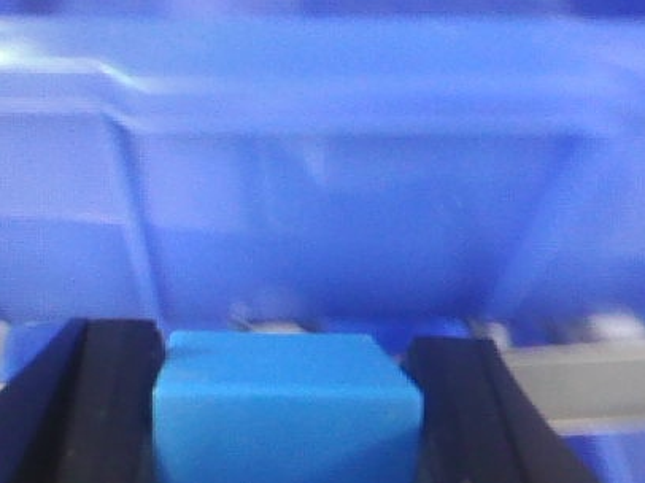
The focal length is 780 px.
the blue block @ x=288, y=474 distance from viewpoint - 9.9 centimeters
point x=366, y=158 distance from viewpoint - 23.9 centimeters
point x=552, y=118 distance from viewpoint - 21.6 centimeters
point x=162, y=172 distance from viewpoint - 23.9 centimeters
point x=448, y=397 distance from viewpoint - 9.9 centimeters
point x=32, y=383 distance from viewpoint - 9.3 centimeters
